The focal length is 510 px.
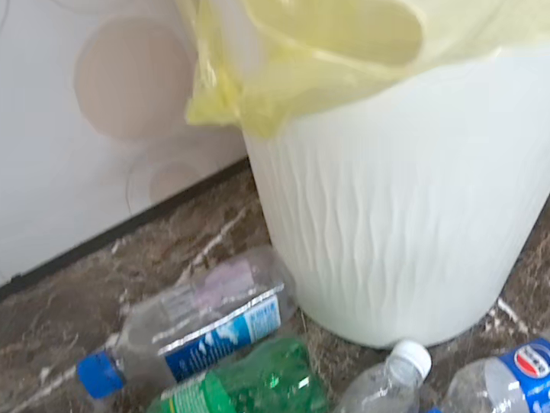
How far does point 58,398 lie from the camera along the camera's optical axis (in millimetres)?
417

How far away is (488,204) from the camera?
0.286 metres

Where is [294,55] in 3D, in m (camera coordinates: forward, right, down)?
(0.240, 0.011, -0.059)

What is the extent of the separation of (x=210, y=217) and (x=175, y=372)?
178mm

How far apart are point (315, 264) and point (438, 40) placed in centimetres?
19.1

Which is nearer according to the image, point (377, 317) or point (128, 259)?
point (377, 317)

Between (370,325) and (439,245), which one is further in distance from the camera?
(370,325)

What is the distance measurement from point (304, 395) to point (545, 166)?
204mm

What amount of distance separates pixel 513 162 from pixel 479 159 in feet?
0.078

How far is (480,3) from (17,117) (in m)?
0.392

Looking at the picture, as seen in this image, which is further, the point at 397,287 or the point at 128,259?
the point at 128,259

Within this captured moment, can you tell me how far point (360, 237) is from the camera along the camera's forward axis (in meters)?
0.316

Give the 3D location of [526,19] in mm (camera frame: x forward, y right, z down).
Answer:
(204, 102, -70)

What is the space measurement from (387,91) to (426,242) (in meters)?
0.107

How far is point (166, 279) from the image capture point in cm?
48.5

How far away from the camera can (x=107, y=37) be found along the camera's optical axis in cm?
48.7

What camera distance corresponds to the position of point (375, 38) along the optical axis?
0.220 m

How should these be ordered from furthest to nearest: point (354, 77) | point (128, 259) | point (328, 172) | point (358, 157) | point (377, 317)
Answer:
point (128, 259), point (377, 317), point (328, 172), point (358, 157), point (354, 77)

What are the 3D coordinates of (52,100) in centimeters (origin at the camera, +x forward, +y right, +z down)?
(48.7, -17.2, -7.4)

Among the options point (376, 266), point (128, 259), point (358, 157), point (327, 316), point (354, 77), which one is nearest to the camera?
point (354, 77)

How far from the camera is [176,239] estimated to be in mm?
517

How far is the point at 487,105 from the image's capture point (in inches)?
9.21

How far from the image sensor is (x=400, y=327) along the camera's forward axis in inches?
14.97
